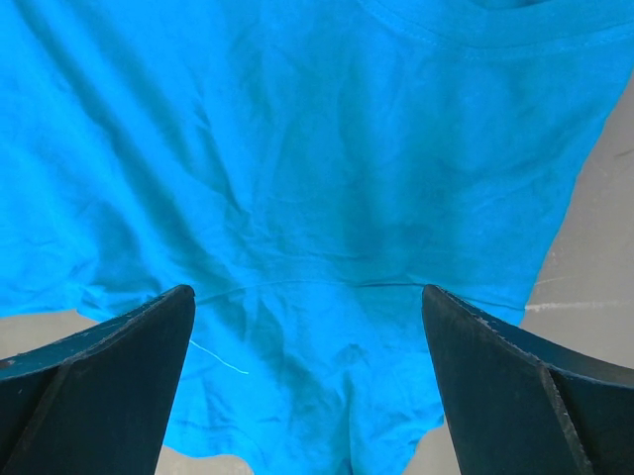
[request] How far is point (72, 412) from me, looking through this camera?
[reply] Around 7.3cm.
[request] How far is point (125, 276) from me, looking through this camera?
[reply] Around 21.1cm.
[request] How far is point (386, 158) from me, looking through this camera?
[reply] Around 17.6cm.
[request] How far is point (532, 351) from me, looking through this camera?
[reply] Around 8.5cm.
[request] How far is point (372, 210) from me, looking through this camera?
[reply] Around 18.4cm.
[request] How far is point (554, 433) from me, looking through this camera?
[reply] Around 6.9cm.
